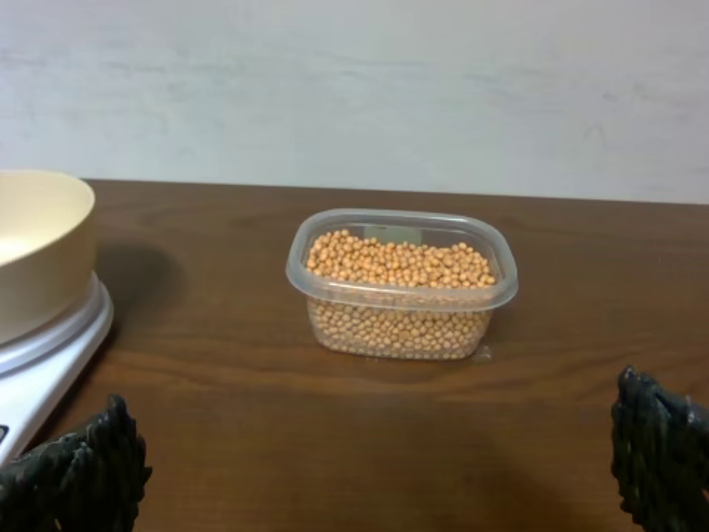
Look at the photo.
Which sits in front relative to the camera, point 244,76 or point 158,498? Tell me briefly.
Looks like point 158,498.
how far apart point 3,86 and point 42,207
Tell me briefly.
Around 30 cm, point to point.
Next: point 42,207 or point 96,145, which is closer to the camera? Answer in a sentence.
Point 42,207 is closest.
Report the depth value at point 2,464. Answer in a sentence.
The depth is 25 cm.
What distance separates point 3,86 from the camera? Tell me briefly.
Estimated at 55 cm.
Distance of point 328,299 from the lens? Tell me briefly.
31 cm or so.
